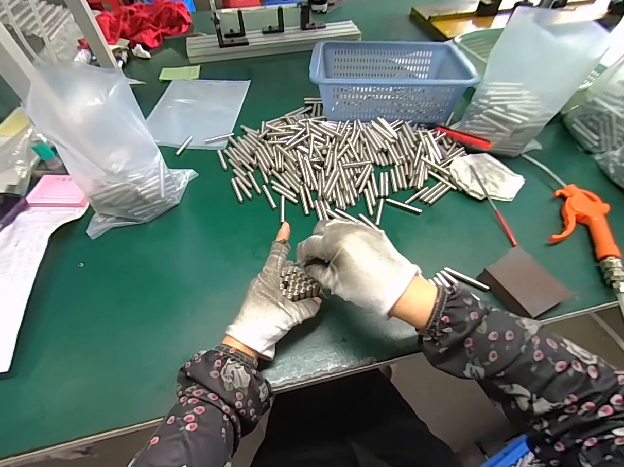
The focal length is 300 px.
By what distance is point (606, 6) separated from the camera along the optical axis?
99.9 cm

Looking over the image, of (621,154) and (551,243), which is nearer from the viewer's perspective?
(551,243)

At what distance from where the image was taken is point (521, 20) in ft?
1.52

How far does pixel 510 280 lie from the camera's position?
14.51 inches

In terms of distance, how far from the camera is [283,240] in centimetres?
34.6

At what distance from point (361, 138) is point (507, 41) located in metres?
0.28

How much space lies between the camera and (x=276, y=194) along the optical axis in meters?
0.50

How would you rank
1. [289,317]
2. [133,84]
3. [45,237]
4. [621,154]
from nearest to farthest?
[289,317], [45,237], [621,154], [133,84]

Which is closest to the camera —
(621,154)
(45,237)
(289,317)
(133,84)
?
(289,317)

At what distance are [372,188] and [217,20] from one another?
25.82 inches

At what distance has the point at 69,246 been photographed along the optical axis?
1.447 feet

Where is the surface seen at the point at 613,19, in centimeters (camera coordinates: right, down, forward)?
(99.9, -71.0, 98.1)

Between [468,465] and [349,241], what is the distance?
3.158 feet

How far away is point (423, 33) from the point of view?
3.376ft

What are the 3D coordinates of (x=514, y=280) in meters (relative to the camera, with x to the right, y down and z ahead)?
(0.251, 0.058, 0.367)

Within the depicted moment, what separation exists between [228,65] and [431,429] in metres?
1.24

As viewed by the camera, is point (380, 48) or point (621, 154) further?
point (380, 48)

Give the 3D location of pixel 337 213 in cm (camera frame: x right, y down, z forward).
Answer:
(4.0, -3.1, 47.0)

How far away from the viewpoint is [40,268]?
15.81 inches

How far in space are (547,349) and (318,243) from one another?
206 millimetres

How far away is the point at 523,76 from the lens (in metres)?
0.50

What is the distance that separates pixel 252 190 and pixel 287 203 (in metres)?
0.07

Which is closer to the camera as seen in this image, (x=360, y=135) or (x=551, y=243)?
(x=551, y=243)
